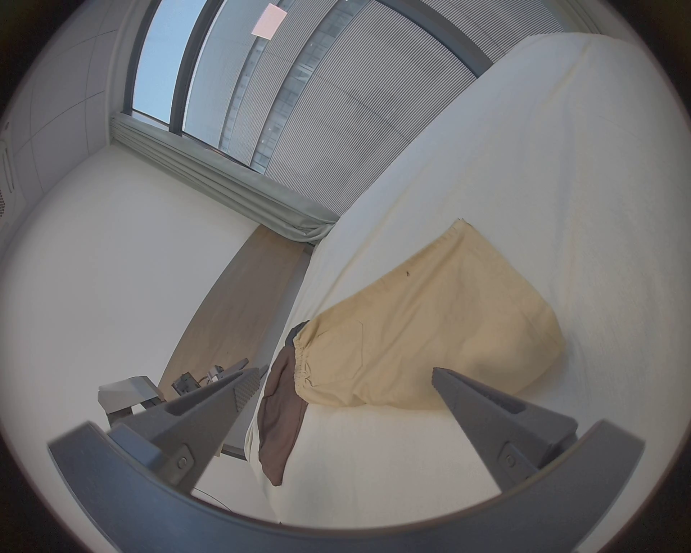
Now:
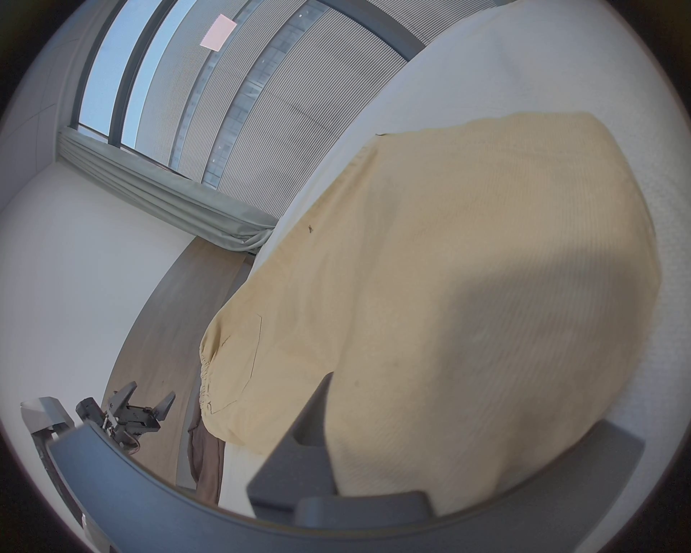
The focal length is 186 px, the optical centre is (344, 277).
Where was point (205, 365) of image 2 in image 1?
[300, 349]
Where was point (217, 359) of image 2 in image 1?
[314, 346]
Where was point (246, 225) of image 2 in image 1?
[308, 219]
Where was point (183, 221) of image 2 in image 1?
[249, 210]
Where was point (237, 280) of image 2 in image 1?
[297, 268]
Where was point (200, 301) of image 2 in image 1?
[264, 285]
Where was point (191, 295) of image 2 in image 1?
[256, 278]
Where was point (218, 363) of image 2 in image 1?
[315, 349]
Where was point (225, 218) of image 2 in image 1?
[290, 211]
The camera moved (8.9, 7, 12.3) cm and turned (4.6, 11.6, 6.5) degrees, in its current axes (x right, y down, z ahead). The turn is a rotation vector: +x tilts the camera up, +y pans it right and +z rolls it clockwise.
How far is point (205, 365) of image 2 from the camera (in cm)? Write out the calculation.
Match in image 1: (300, 349)
Lens distortion: too large to triangulate
Estimated depth ≈ 27.9 cm
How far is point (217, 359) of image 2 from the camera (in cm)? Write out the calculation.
Match in image 1: (314, 346)
Lens distortion: too large to triangulate
Estimated depth ≈ 26.8 cm
